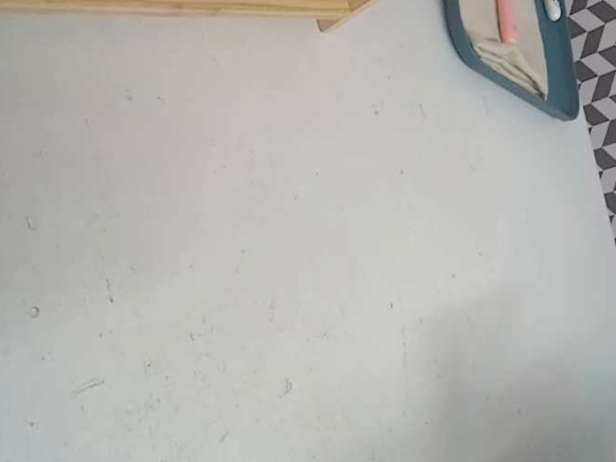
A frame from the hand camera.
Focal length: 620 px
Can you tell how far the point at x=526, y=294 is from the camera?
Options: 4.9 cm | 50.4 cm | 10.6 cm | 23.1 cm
50.4 cm

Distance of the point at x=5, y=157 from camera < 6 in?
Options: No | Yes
No

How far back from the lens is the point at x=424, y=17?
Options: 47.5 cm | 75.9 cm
47.5 cm

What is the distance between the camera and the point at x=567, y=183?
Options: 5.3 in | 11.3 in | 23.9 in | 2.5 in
23.9 in

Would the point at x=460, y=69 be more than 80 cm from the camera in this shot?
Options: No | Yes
No

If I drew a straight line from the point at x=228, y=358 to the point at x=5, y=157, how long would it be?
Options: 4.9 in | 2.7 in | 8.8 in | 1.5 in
4.9 in

